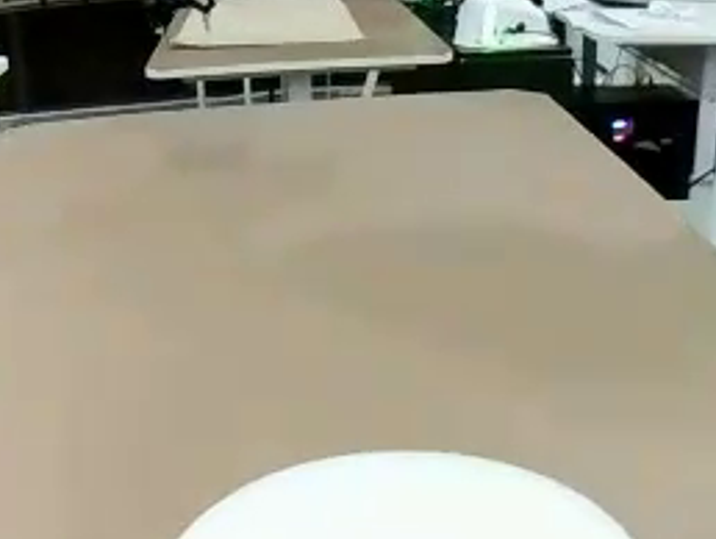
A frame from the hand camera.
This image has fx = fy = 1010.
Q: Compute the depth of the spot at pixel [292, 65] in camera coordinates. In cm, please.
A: 187.2
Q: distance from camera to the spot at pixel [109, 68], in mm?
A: 4714
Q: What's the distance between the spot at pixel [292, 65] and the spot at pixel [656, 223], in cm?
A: 128.4
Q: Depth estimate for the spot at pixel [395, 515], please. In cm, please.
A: 11.3
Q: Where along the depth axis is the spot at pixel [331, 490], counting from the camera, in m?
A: 0.118
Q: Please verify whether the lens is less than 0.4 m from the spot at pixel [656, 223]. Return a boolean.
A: False
